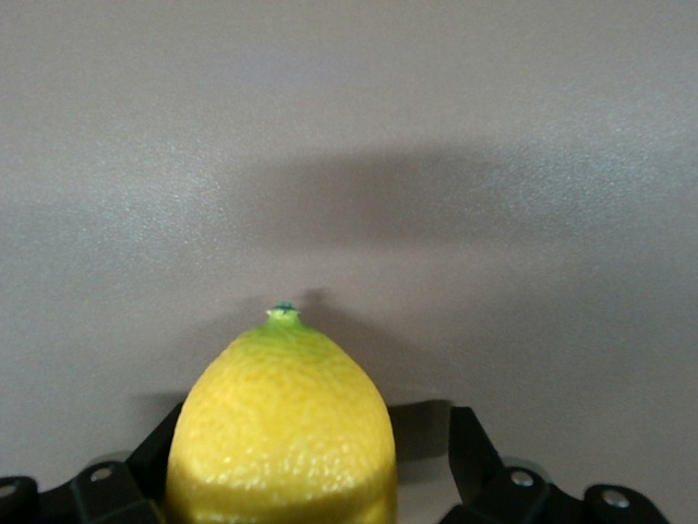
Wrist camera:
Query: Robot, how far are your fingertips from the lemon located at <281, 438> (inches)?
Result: 2.9
